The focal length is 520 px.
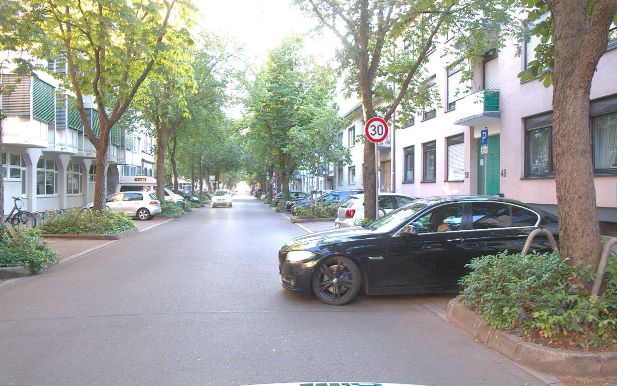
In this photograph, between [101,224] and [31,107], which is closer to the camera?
[101,224]

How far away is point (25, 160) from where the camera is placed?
1029 inches

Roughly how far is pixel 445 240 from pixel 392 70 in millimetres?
8575

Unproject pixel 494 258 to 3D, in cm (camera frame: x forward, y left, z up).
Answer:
(608, -213, -77)

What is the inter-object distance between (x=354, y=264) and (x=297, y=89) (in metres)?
30.3

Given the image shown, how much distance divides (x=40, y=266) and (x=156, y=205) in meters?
18.5

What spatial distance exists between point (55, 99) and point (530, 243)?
82.5 ft

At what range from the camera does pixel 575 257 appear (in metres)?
5.27

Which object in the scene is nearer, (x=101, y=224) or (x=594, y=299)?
(x=594, y=299)

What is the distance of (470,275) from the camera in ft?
21.1

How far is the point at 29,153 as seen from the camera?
1025 inches

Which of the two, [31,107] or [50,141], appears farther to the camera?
[50,141]

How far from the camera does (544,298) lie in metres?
5.15

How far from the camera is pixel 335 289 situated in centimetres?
714

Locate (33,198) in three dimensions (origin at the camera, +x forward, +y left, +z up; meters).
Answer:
(26.52, 14.33, -0.41)

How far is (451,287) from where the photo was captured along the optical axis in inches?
290

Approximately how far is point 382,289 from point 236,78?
26538 mm

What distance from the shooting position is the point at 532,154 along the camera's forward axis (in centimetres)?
1721

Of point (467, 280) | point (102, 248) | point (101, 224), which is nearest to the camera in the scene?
point (467, 280)

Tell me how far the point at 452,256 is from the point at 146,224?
20.9m

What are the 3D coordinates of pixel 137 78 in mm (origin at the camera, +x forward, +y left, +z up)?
(19510, 6641, 4000)

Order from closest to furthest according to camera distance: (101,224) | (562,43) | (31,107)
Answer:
(562,43) → (101,224) → (31,107)

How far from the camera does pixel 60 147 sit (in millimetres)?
28054
